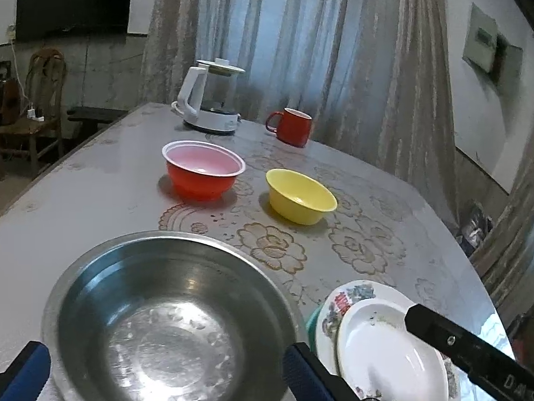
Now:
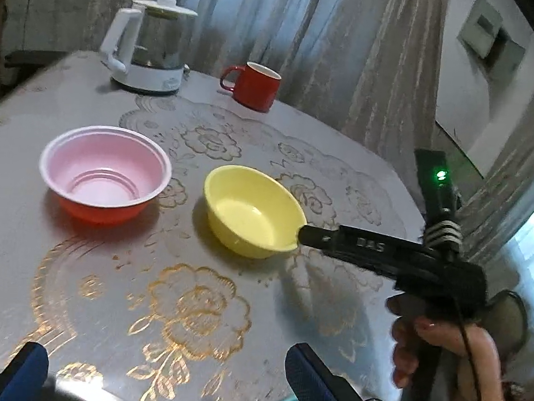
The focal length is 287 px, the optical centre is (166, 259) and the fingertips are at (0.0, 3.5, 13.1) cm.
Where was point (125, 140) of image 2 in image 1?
[211, 150]
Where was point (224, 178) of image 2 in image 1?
[278, 175]
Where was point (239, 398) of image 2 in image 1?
[306, 296]
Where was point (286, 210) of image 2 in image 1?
[323, 196]
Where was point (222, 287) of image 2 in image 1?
[284, 237]
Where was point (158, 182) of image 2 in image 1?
[237, 172]
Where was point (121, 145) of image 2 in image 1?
[209, 154]
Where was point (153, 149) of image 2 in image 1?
[231, 155]
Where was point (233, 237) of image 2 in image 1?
[290, 203]
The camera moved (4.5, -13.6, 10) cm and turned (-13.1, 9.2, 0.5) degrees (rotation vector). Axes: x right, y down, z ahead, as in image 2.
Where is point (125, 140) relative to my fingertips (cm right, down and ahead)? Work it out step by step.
Match in image 1: (211, 150)
Lens distortion: small
Without the rotation = (211, 150) rotated by (13.1, -9.2, -0.5) degrees = (166, 68)
Parallax in y = 68 − 140 = -72 px
Pixels from centre = 68 − 259 = -191 px
Depth = (focal length × move down − pixels from centre × move ahead) ÷ parallax = (287 × (-13.6) − (-191) × 10) ÷ (-72) = (-3903.2 − (-1910)) ÷ (-72) = -1993.2 ÷ (-72) = 27.7 cm
Right of the camera ≈ -4.2 cm
Down from the camera ≈ -12.3 cm
From the fingertips = (right, down, depth) − fingertips = (-4.2, -12.3, 27.7) − (0.0, 3.5, 13.1) = (-4.2, -15.8, 14.6) cm
Between the fingers? no
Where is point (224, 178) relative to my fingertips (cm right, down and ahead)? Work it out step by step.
Match in image 1: (278, 175)
Lens distortion: too large to triangulate
Depth by eye ≈ 29.4 cm
Right of the camera ≈ 6.2 cm
Down from the camera ≈ -8.6 cm
From the fingertips = (right, down, depth) − fingertips = (6.2, -8.6, 29.4) − (0.0, 3.5, 13.1) = (6.2, -12.1, 16.3) cm
Between the fingers? no
